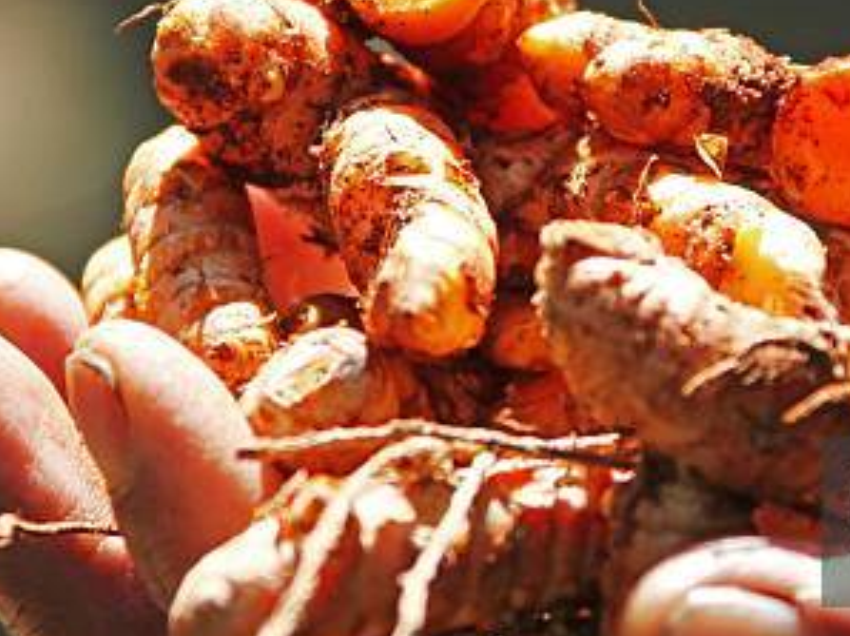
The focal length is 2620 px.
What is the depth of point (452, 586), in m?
0.234
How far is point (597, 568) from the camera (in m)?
0.239
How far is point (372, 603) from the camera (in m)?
0.232
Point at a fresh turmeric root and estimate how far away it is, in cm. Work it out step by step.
Position in the image: (380, 549)
Endpoints: (169, 617), (597, 503)
Span in pixels = √((597 − 169)² + (617 − 503)²) = 443 px
Real span ≈ 4.0 cm
Depth = focal length × real span / span in pixels = 2620 × 4.0 / 443 = 23.7 cm
